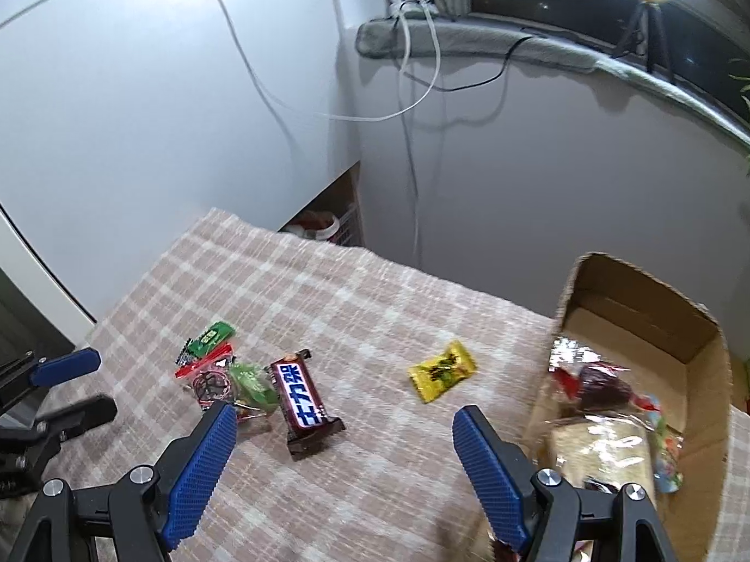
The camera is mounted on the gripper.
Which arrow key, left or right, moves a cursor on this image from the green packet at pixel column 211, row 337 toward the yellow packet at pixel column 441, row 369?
right
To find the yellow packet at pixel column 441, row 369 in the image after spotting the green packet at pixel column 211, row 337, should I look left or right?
right
